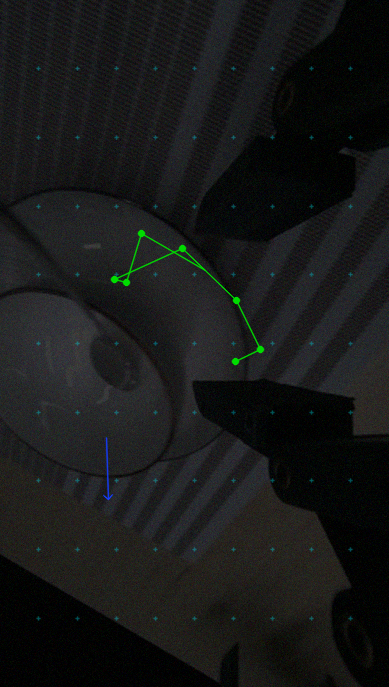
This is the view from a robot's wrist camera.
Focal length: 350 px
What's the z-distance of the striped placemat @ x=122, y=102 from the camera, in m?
0.177
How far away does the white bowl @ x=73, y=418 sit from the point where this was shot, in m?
0.217
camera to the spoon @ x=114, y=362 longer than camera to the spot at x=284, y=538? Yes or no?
no
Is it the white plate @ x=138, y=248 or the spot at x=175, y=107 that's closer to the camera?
spot at x=175, y=107
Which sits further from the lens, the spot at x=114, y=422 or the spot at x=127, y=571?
spot at x=127, y=571
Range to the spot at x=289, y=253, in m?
0.187
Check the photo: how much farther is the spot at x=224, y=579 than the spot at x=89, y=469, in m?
0.142
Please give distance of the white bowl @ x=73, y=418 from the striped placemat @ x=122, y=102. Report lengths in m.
0.177
